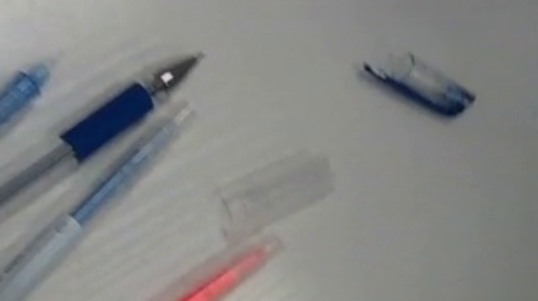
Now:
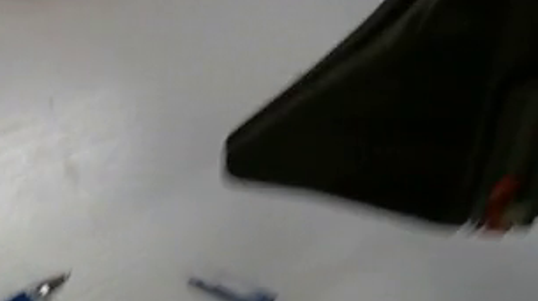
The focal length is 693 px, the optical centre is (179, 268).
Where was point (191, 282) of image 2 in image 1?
[363, 71]
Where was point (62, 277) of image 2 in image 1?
[189, 60]
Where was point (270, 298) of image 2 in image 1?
[470, 96]
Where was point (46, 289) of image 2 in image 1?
[169, 79]
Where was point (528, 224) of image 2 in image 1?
moved
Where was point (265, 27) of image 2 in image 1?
out of view
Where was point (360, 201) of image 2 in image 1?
moved
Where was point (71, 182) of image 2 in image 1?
out of view
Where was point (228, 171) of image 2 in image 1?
moved
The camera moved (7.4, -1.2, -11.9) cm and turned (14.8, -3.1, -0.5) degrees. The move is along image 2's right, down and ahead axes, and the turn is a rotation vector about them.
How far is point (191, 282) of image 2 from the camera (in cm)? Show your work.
Match in image 1: (363, 71)
Lens distortion: small
With the camera's turn undone = (363, 71) rotated by (-14.8, 3.1, 0.5) degrees = (397, 255)
Shift in x = 397 - 191 = 206 px
Pixels from centre = 397 - 179 = 218 px
Depth = (focal length · move right - pixels from centre · move ahead) / shift = (693 · 7.4 - 218 · (-11.9)) / 206 = (5128.2 - (-2594.2)) / 206 = 7722.4 / 206 = 37.5 cm
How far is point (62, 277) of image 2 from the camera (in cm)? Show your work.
Match in image 1: (189, 60)
Lens distortion: small
With the camera's turn undone = (189, 60) rotated by (-14.8, 3.1, 0.5) degrees = (227, 245)
Shift in x = 227 - 62 = 165 px
Pixels from centre = 227 - 179 = 48 px
Depth = (focal length · move right - pixels from centre · move ahead) / shift = (693 · 7.4 - 48 · (-11.9)) / 165 = (5128.2 - (-571.2)) / 165 = 5699.4 / 165 = 34.5 cm
